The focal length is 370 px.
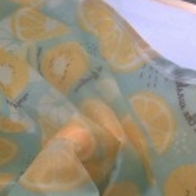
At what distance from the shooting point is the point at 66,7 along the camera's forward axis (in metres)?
0.189

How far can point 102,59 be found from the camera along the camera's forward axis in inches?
7.10

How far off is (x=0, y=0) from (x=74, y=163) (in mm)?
97

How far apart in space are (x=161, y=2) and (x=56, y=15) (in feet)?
1.228

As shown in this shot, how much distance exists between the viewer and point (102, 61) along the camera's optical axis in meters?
0.180

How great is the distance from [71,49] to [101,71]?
0.022 metres

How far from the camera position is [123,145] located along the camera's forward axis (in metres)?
0.168

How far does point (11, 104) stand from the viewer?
0.199 meters

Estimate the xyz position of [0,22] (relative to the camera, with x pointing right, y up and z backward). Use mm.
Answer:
(-52, 40, -193)

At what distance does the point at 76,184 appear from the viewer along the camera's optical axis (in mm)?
142

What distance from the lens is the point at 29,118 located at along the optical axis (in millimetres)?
199

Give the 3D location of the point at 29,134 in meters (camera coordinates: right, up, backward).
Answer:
(-0.038, -0.020, -0.199)

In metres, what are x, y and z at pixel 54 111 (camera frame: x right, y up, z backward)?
(-0.024, -0.007, -0.195)

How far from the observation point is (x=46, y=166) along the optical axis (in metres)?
0.143

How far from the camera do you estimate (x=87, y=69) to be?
0.609 ft
